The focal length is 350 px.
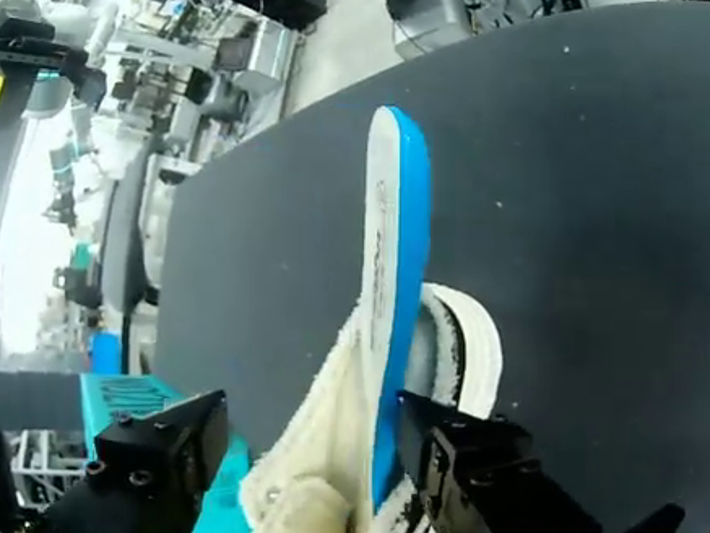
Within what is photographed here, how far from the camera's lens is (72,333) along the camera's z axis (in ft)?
11.99

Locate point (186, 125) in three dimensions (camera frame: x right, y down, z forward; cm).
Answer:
(-148.2, -129.2, 264.0)

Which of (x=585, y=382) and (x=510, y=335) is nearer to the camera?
(x=585, y=382)

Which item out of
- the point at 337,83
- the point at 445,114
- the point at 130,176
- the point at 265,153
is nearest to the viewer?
the point at 445,114

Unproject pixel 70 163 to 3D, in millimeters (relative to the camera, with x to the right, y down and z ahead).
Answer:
(-1095, -426, 959)

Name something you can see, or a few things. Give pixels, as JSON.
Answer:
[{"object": "blue strip", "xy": [405, 285]}]

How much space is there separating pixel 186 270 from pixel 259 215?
0.23 m

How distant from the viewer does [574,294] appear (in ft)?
0.46

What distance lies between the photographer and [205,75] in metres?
1.91

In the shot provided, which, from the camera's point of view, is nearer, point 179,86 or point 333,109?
point 333,109

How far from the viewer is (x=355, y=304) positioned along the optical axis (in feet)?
0.78

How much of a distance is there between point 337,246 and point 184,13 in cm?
228.6

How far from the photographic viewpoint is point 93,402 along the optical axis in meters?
0.34

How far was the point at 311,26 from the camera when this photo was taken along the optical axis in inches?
69.42

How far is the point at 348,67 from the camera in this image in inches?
57.22

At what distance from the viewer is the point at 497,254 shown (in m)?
0.17

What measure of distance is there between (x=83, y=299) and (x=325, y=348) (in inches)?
195.30

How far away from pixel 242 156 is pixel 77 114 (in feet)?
3.80
